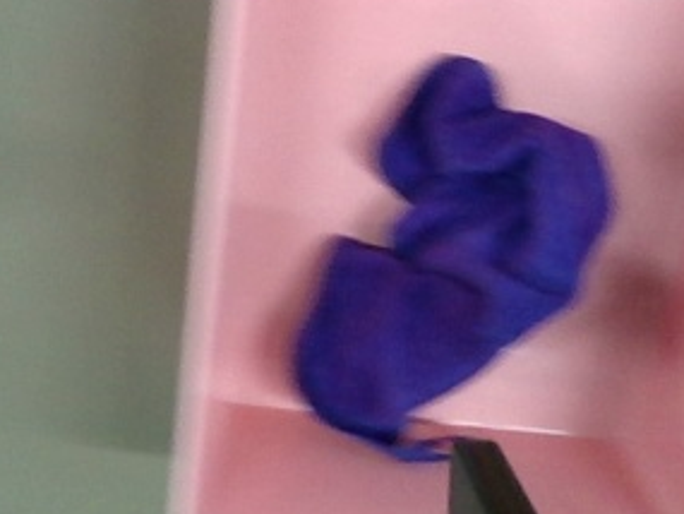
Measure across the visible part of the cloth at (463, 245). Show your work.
Actual size ≈ 17.9 cm
Edges: (369, 440), (528, 114)
Size in the image = √((528 - 369)² + (440 - 114)²) = 363 px
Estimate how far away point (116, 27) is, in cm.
43.5
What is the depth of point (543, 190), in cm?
39.8
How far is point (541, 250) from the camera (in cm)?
39.2
